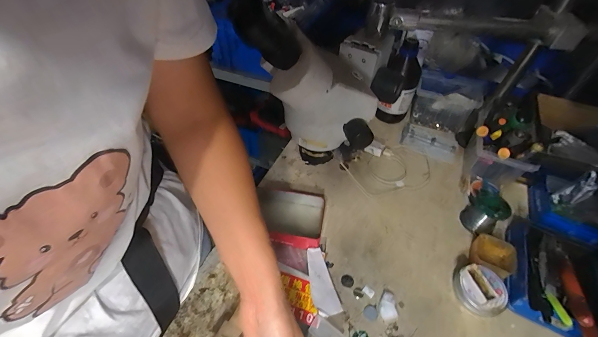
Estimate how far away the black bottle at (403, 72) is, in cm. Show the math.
Edges: (414, 38), (380, 120)
Actual size ≈ 19.8 cm
Size in pixels = √((414 − 380)² + (120 − 38)²) = 89 px
Focal length ≈ 280 px
Depth = focal length × actual size / size in pixels = 280 × 19.8 / 89 = 62.3 cm
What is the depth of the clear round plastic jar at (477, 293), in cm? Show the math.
Edges: (454, 290), (507, 290)
Actual size ≈ 7.6 cm
Size in pixels = 507 − 454 = 53 px
Depth = focal length × actual size / size in pixels = 280 × 7.6 / 53 = 40.2 cm
